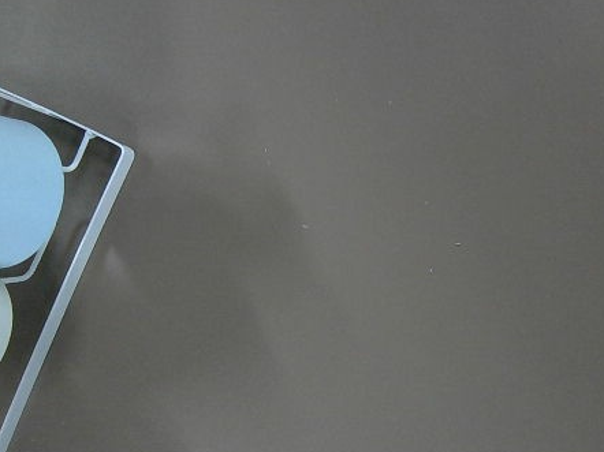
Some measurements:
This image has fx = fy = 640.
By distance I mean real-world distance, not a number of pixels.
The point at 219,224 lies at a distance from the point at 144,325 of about 7.8 cm.
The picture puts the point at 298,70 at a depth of 38.5 cm.
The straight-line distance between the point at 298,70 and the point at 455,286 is 15.8 cm.
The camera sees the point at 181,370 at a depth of 38.9 cm.
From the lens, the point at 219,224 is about 38.9 cm away.
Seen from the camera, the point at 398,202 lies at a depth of 36.8 cm.
